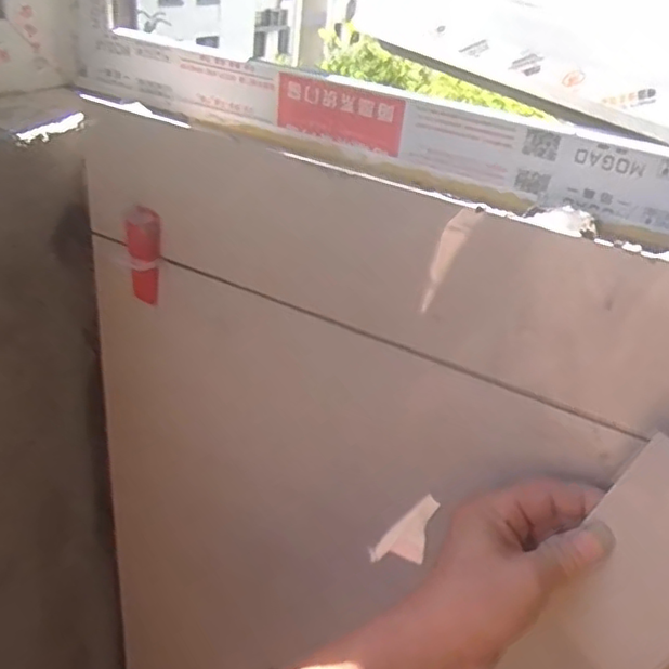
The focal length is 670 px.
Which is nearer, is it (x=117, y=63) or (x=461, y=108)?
(x=461, y=108)

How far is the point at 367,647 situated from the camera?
0.359m

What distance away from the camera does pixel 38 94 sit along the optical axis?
20.35 inches

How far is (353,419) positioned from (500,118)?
258 millimetres

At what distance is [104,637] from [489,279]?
561 mm

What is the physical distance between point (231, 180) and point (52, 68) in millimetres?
203

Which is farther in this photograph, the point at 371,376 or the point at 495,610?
the point at 371,376

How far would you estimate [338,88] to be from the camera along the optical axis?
44.8 cm

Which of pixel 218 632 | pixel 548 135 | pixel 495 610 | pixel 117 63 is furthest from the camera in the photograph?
pixel 218 632

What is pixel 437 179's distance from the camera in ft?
1.455

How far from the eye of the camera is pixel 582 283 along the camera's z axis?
69.4 cm

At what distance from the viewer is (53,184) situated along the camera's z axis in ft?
1.562

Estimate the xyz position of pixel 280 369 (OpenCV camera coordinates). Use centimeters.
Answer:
(-4.1, 2.7, 51.9)

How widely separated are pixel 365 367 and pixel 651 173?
24.6cm

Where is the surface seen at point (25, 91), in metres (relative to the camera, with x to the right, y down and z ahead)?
(-0.237, -0.186, 0.515)

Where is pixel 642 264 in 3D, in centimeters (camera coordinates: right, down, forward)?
(30.3, -6.9, 66.0)

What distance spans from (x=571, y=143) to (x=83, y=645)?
0.657 metres

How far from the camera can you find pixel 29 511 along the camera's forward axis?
573mm

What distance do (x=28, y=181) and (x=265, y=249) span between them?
178mm

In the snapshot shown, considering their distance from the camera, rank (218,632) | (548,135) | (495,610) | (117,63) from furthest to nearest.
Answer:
(218,632), (117,63), (548,135), (495,610)

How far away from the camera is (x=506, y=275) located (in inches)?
27.91

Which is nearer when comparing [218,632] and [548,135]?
[548,135]

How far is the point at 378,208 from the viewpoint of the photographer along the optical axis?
54.1 centimetres
